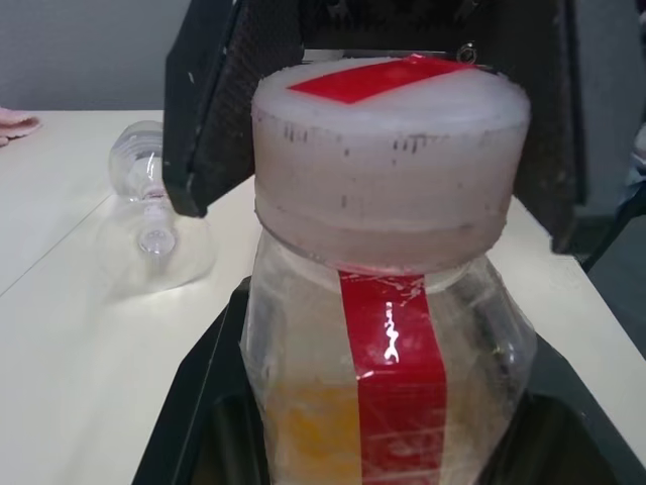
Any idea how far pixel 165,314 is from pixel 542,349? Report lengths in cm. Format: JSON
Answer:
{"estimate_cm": 24.0}
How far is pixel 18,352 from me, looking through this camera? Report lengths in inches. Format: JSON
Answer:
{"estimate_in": 9.3}
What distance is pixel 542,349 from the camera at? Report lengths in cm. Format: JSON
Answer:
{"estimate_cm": 6.8}
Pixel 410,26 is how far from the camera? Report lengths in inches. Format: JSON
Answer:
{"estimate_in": 3.5}
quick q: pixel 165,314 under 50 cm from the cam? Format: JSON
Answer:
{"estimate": true}
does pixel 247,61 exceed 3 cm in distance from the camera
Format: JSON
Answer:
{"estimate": true}
